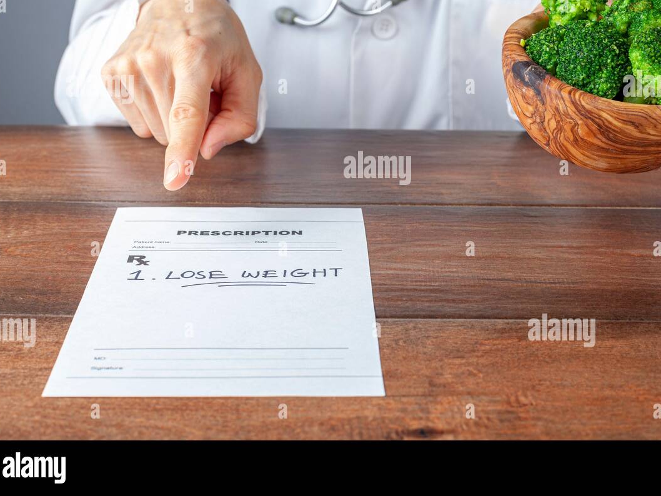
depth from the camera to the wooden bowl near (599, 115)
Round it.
0.58 metres

